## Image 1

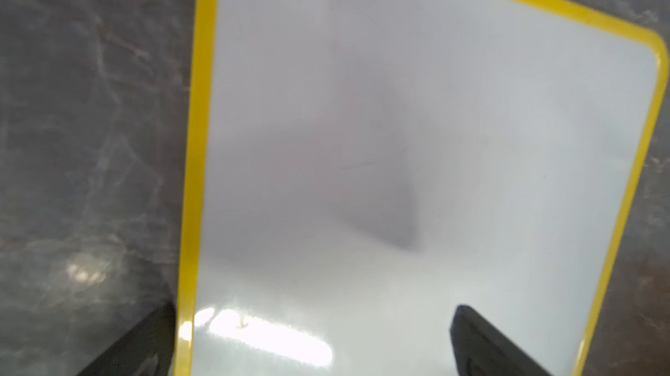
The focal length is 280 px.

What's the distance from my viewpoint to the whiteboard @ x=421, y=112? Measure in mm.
105mm

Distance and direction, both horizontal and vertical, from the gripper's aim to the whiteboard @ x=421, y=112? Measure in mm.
right by 44mm; up by 57mm

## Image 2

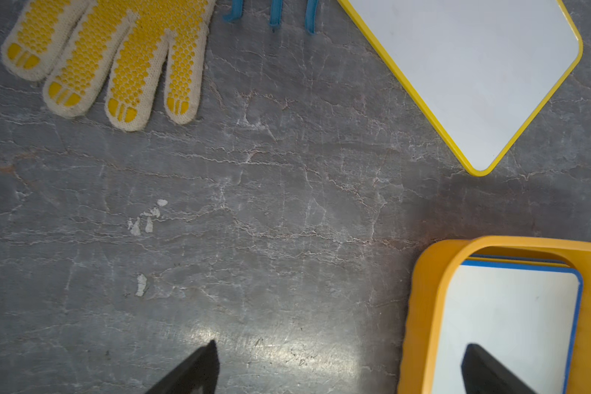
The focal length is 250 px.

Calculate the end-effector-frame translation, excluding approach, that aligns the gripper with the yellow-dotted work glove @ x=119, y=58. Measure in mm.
left by 163mm; up by 105mm

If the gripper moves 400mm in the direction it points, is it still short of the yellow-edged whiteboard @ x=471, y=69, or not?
no

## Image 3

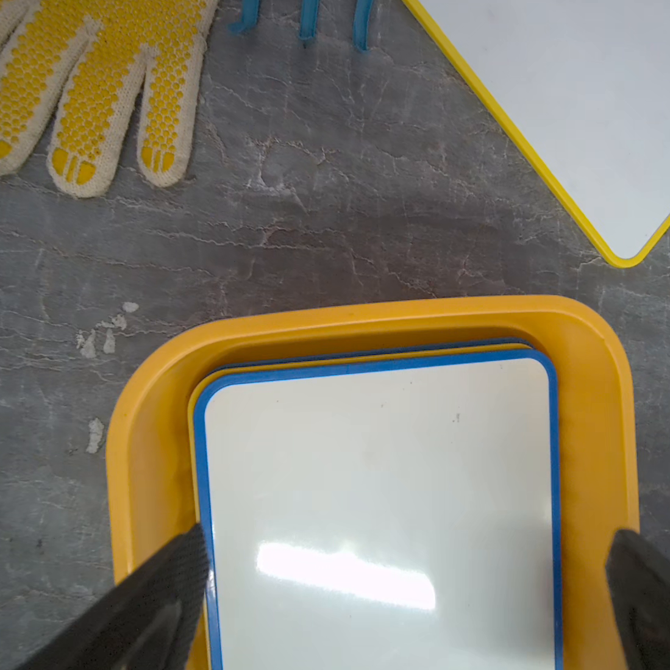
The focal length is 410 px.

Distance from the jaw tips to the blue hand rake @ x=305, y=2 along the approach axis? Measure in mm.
228mm

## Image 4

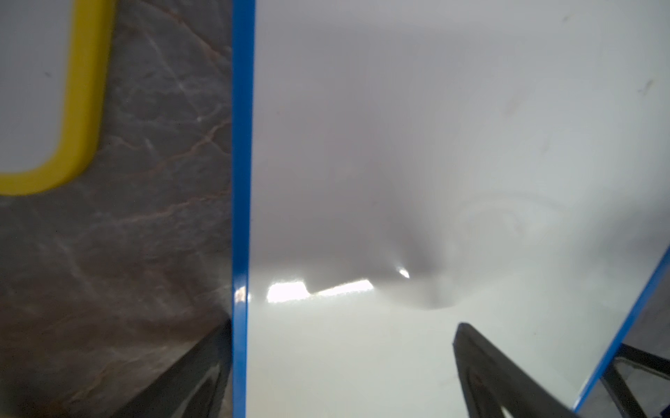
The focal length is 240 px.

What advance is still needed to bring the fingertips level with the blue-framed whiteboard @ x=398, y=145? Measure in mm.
16mm

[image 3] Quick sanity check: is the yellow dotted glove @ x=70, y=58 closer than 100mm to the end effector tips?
no

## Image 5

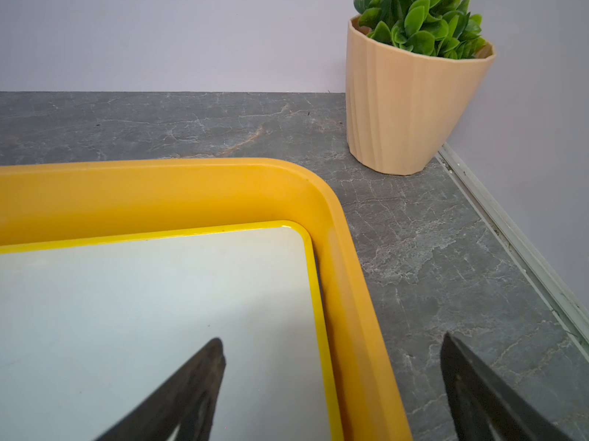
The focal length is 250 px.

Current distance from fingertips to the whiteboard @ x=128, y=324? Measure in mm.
114mm

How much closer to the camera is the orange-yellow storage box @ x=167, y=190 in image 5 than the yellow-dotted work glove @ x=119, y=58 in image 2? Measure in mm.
25mm

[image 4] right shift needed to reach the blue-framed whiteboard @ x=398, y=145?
yes

